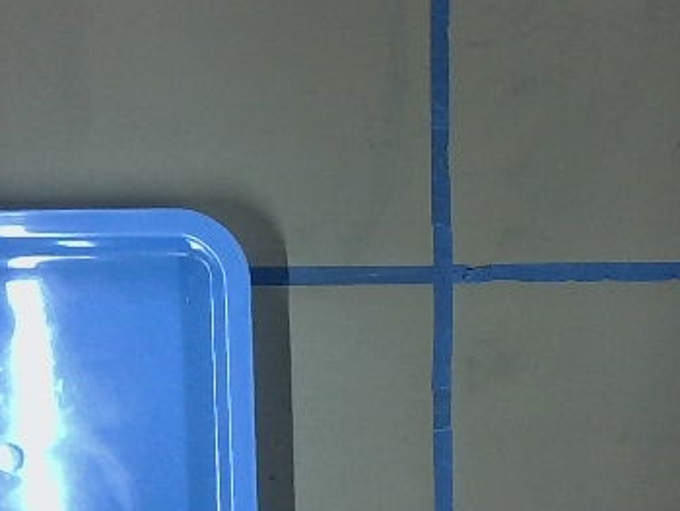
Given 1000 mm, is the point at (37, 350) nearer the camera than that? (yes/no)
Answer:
Yes.
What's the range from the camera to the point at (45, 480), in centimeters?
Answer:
49.7 cm.
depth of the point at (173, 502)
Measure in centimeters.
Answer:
49.3 cm.
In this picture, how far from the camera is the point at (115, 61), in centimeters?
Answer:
47.7 cm.
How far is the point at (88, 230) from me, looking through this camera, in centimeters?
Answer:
45.2 cm.
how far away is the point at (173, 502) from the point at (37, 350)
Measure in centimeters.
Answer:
10.8 cm.
